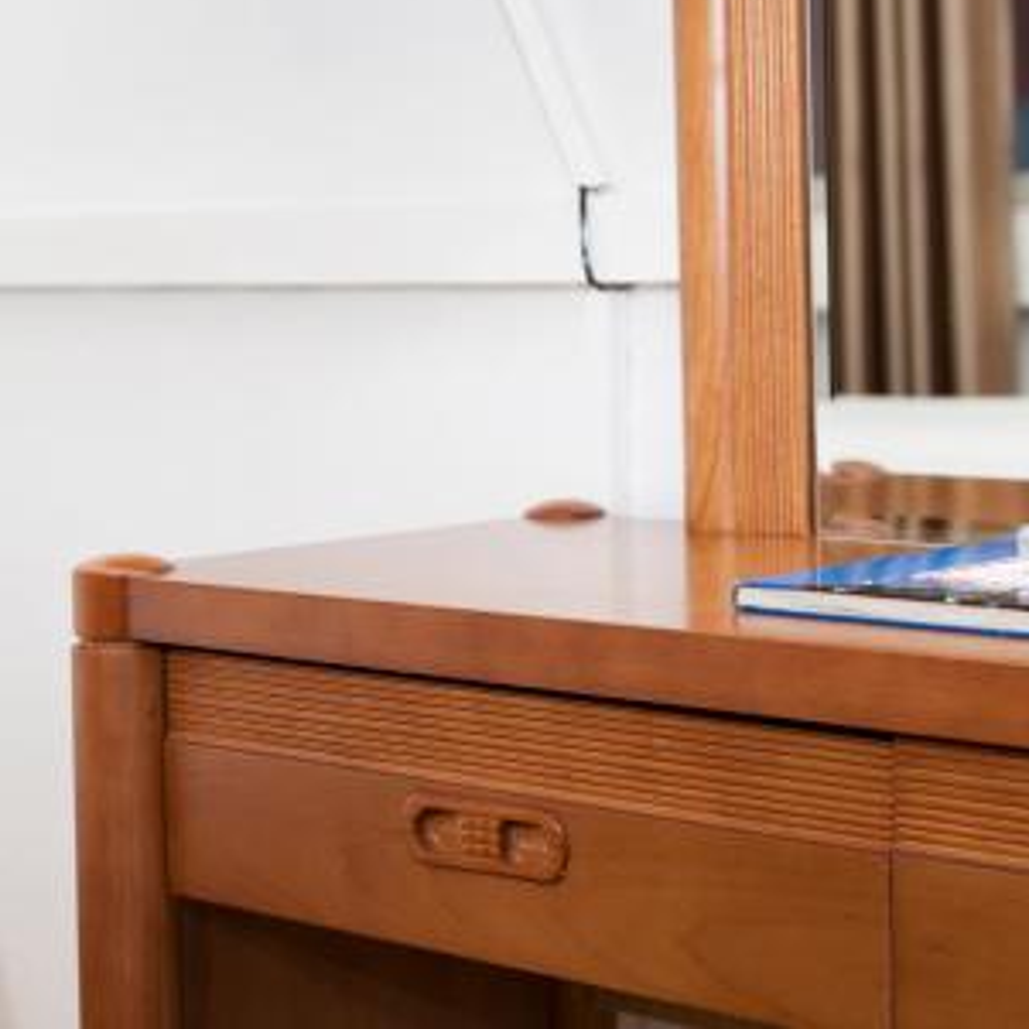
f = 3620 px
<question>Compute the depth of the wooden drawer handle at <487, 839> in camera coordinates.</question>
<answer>Approximately 1787 millimeters.</answer>
